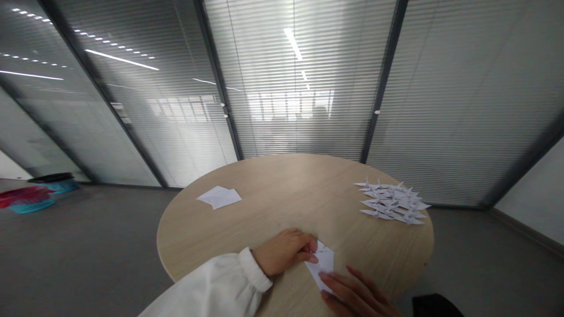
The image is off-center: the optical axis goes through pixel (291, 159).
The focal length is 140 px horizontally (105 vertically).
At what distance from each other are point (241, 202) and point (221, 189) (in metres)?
0.128

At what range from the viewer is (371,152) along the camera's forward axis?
3.659ft

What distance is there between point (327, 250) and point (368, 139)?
103.7cm

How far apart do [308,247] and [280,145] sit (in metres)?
2.002

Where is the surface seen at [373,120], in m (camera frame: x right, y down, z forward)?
(0.579, -0.368, 0.997)

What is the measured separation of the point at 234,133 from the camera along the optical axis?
1.211 meters

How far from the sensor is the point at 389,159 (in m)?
1.088

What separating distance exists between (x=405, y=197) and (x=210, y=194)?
65.6 centimetres

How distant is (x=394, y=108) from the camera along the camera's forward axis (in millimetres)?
951

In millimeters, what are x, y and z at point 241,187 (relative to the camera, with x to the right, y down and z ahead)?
(-193, 147, 543)

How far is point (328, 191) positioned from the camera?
506 mm

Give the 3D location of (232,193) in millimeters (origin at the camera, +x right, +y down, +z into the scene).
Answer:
(-214, 164, 507)

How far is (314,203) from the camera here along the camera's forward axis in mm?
444

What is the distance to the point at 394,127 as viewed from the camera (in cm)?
100.5

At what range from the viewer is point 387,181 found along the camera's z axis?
0.541 m

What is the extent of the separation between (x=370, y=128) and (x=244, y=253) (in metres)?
1.140

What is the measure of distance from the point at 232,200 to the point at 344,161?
0.611 metres

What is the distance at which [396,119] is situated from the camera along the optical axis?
979 mm
